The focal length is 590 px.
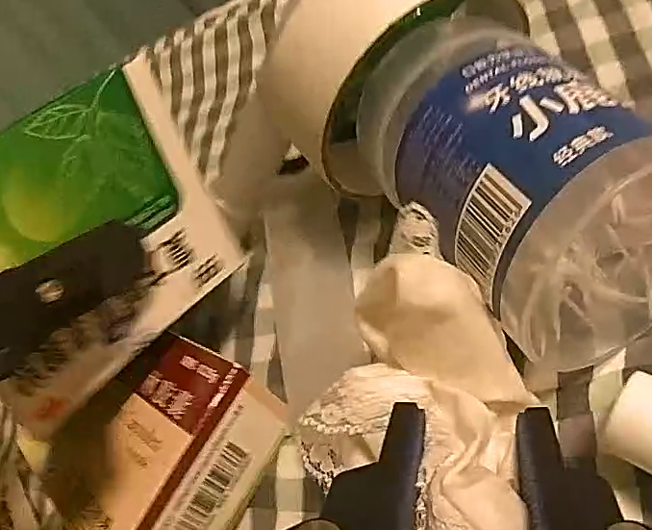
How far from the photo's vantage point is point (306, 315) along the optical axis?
0.20 metres

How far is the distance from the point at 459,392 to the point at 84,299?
0.09 meters

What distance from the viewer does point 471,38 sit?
0.14 metres

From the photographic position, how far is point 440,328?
12.7 centimetres

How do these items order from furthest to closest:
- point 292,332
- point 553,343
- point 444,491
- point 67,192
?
point 292,332
point 67,192
point 553,343
point 444,491

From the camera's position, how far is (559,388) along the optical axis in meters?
0.14

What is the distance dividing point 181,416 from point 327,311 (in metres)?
0.06

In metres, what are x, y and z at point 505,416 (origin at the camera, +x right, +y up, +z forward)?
(0.038, -0.033, 0.122)

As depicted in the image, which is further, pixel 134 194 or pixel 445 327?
pixel 134 194

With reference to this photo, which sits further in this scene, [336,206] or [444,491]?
[336,206]

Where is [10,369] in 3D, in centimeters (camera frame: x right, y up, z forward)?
(-6.8, -2.1, 11.2)

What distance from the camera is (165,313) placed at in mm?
171

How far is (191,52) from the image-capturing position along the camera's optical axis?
353 mm

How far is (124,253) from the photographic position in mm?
152

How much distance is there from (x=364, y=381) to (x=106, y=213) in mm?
84

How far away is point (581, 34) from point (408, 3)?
0.278 feet

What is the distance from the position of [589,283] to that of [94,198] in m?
0.13

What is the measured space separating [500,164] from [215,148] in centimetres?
20.5

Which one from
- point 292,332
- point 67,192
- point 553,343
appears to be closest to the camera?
point 553,343

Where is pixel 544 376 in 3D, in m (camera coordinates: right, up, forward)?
(0.055, -0.029, 0.141)

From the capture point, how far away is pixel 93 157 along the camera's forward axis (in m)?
0.15

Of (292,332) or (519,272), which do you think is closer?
(519,272)

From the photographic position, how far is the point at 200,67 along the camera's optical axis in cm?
34.5
